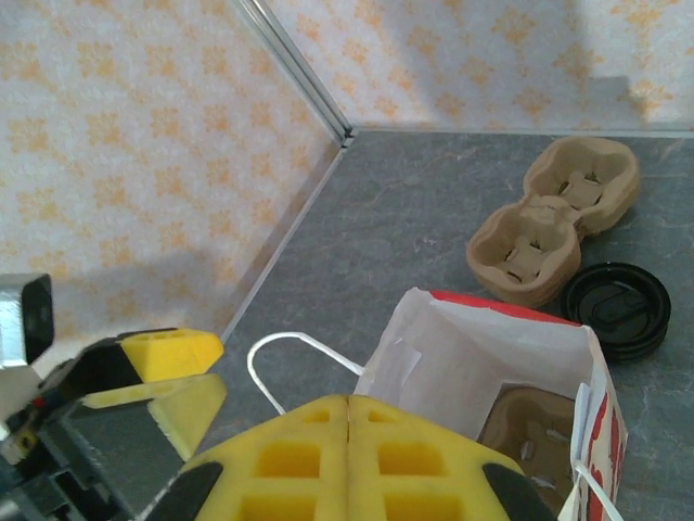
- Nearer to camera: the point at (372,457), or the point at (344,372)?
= point at (372,457)
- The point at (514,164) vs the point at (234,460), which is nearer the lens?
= point at (234,460)
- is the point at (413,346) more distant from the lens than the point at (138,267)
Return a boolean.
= false
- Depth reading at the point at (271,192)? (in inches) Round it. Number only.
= 34
